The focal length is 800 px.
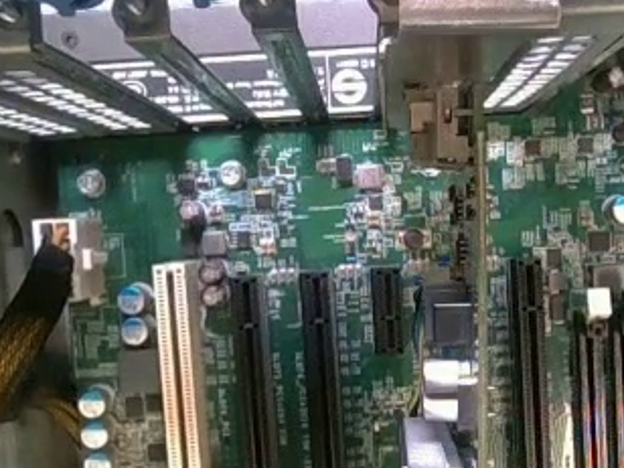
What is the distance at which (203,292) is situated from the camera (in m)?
0.23

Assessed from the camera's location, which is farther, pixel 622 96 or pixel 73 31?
pixel 622 96

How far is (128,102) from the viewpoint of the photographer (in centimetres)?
18.8

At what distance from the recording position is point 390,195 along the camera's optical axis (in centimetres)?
23.5

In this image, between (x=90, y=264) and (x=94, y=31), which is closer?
(x=94, y=31)

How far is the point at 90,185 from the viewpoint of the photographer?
0.24 meters

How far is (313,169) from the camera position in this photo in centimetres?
23.7

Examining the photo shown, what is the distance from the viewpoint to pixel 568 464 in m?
0.23

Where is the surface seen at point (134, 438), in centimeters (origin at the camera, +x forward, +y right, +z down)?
(23.9, -5.2, 6.1)

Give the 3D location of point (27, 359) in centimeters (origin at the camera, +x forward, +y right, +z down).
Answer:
(17.5, -6.1, 2.7)

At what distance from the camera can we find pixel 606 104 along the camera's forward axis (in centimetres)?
23.0

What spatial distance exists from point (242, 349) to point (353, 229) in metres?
0.05

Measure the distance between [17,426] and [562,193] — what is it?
16.7cm

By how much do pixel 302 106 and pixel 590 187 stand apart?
89 millimetres

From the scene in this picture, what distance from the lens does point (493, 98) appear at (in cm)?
20.3

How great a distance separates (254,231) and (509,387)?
0.09 meters

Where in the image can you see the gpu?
(434,464)
